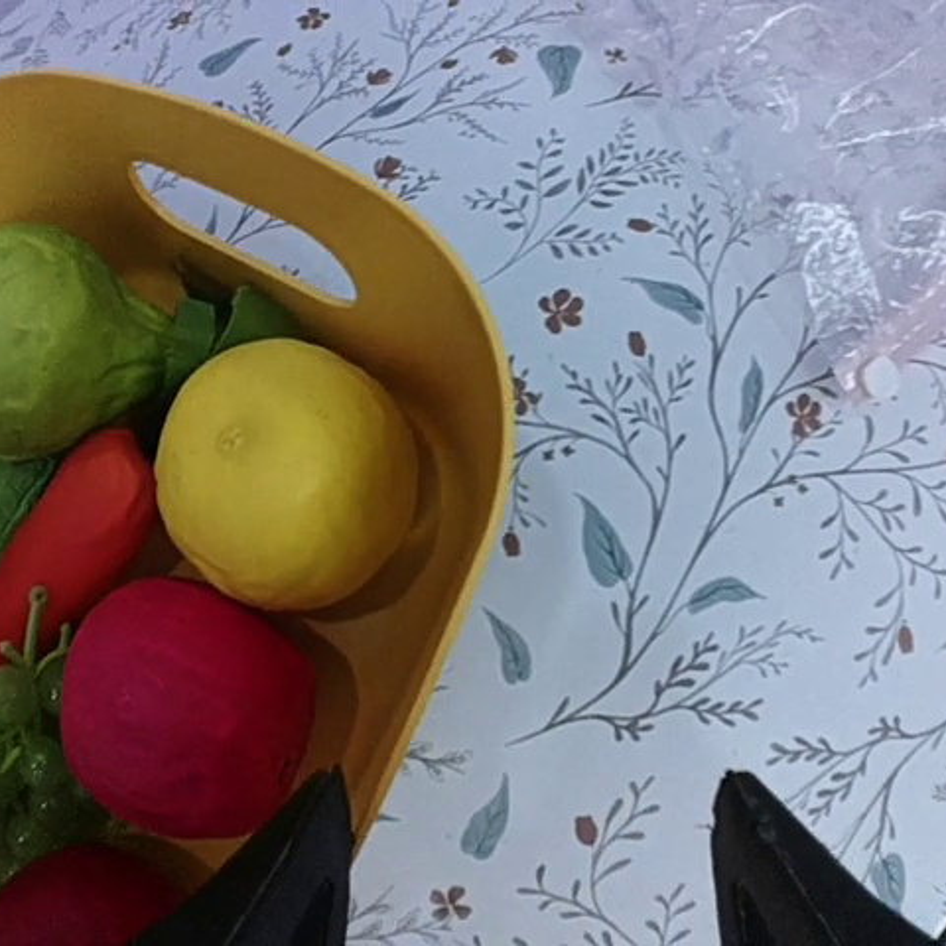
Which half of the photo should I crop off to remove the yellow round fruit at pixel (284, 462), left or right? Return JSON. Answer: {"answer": "left"}
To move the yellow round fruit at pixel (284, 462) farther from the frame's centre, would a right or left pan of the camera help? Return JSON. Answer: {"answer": "right"}
